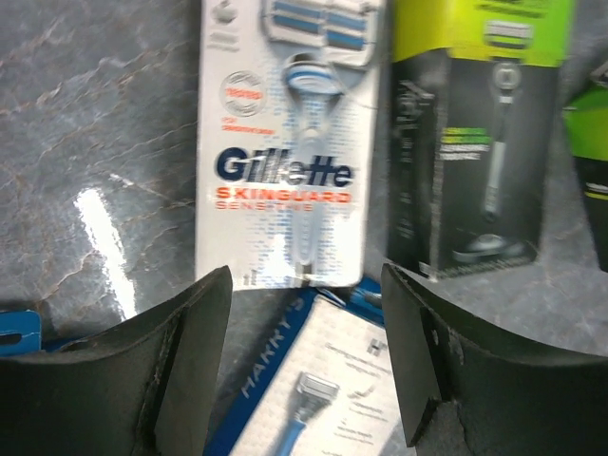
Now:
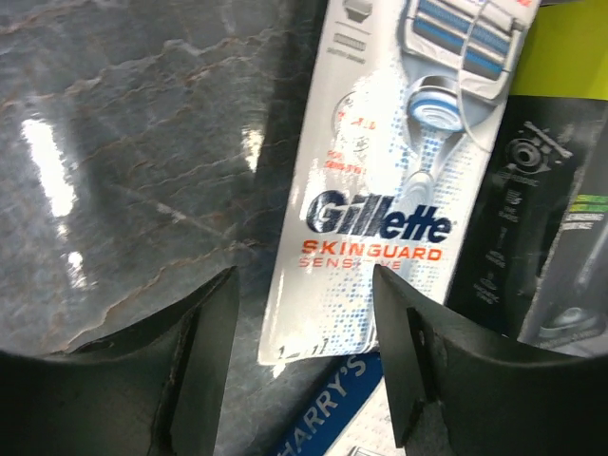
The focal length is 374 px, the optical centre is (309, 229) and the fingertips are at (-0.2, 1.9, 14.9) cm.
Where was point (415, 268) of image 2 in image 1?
[327, 210]
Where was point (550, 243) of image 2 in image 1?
[433, 172]
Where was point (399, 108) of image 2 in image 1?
[277, 81]
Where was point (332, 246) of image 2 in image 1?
[243, 192]
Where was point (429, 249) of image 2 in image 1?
[336, 193]
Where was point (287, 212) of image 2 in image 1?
[197, 166]
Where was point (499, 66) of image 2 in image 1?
[359, 39]
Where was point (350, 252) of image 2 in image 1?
[261, 197]
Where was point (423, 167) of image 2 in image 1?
[311, 125]
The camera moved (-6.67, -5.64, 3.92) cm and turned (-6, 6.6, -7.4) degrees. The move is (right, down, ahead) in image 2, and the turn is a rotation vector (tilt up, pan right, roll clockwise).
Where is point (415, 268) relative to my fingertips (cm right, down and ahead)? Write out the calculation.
Same point in image 1: (327, 210)
Lens distortion: small
With the camera's turn undone = (327, 210) rotated by (6, -6.6, 7.4) degrees = (289, 170)
Disparity in x = 289 − 415 = -126 px
Pixels from centre = 289 − 309 = -20 px
Depth = (focal length × move right − pixels from centre × move ahead) / disparity = (374 × (-6.67) − (-20) × 3.92) / (-126) = (-2494.58 − (-78.4)) / (-126) = -2416.18 / (-126) = 19.2 cm
Right of the camera = (x − centre x) × depth / focal length = (415 − 309) × 19.2 / 374 = 5.4 cm
Down from the camera = (y − centre y) × depth / focal length = (268 − 229) × 19.2 / 374 = 2.0 cm
Offset = (right, down, depth) − fingertips = (5.4, 2.0, 19.2) − (-0.2, 1.9, 14.9) = (5.6, 0.1, 4.3) cm
Would the fingertips close on that exact spot? no
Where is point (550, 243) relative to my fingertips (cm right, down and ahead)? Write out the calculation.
Same point in image 1: (433, 172)
Lens distortion: small
With the camera's turn undone = (433, 172) rotated by (6, -6.6, 7.4) degrees = (397, 147)
Disparity in x = 397 − 550 = -153 px
Pixels from centre = 397 − 309 = 88 px
Depth = (focal length × move right − pixels from centre × move ahead) / disparity = (374 × (-6.67) − 88 × 3.92) / (-153) = (-2494.58 − 344.96) / (-153) = -2839.54 / (-153) = 18.6 cm
Right of the camera ≈ 12.2 cm
Down from the camera ≈ 0.7 cm
Offset = (right, down, depth) − fingertips = (12.2, 0.7, 18.6) − (-0.2, 1.9, 14.9) = (12.4, -1.2, 3.7) cm
Would the fingertips close on that exact spot? no
